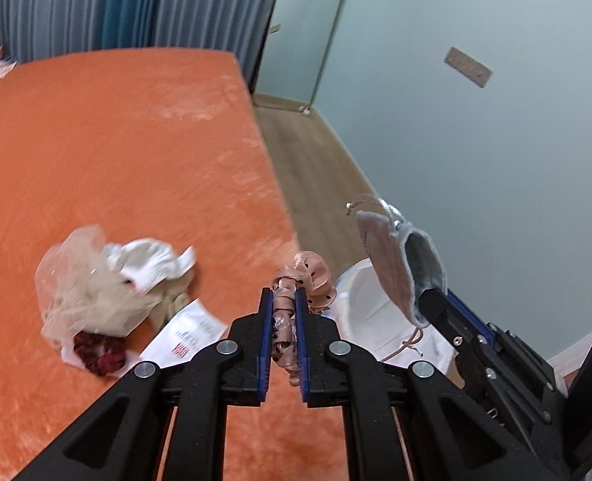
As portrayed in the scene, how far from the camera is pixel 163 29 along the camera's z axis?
4.023 feet

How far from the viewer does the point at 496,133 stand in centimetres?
76.1

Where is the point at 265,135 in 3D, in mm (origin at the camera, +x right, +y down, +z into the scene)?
(-190, -670, 1631)

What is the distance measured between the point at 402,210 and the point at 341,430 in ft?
3.83

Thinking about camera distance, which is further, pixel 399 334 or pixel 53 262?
pixel 399 334

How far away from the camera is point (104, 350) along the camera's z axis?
0.25 meters

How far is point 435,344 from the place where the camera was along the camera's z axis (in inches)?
17.33

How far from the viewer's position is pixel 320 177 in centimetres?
151.8

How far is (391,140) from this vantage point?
51.52 inches

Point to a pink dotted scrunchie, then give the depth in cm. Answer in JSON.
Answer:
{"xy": [305, 282], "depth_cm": 13.3}

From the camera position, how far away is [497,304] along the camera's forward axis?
818 millimetres

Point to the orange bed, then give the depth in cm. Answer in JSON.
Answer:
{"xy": [108, 151], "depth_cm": 48.8}

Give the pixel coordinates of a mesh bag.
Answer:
[81, 291]

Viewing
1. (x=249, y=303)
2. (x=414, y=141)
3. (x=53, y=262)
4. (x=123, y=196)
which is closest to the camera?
(x=53, y=262)

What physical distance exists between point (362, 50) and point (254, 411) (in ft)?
6.10

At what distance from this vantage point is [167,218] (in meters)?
0.44

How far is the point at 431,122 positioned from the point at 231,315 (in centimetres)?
118.1

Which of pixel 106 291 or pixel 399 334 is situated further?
pixel 399 334

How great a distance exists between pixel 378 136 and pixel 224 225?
1.23 metres

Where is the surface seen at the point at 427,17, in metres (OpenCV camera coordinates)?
(0.682, -1.093, 0.880)
